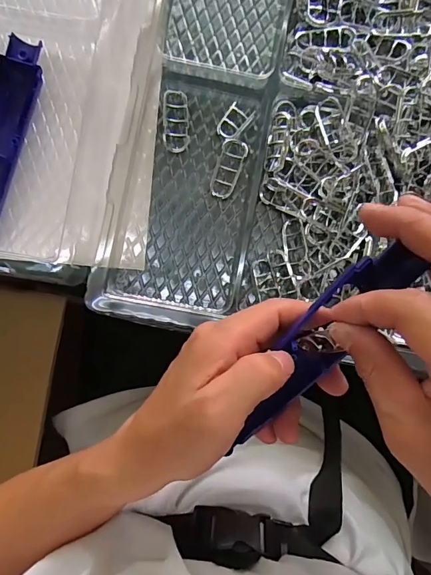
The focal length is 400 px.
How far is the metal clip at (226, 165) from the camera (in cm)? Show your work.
Endpoints: (238, 139), (218, 199)
Actual size ≈ 5.4 cm
Size in the image = sqrt((238 - 218)^2 + (199 - 139)^2) = 63 px
Depth = focal length * actual size / size in the image = 400 * 5.4 / 63 = 34.3 cm
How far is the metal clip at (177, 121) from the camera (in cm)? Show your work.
Endpoints: (176, 90), (176, 154)
Actual size ≈ 5.5 cm
Size in the image = 154 - 90 = 64 px
Depth = focal length * actual size / size in the image = 400 * 5.5 / 64 = 34.4 cm
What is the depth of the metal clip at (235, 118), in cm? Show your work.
Endpoints: (216, 134), (255, 110)
Actual size ≈ 3.9 cm
Size in the image = sqrt((255 - 216)^2 + (134 - 110)^2) = 46 px
Depth = focal length * actual size / size in the image = 400 * 3.9 / 46 = 33.9 cm
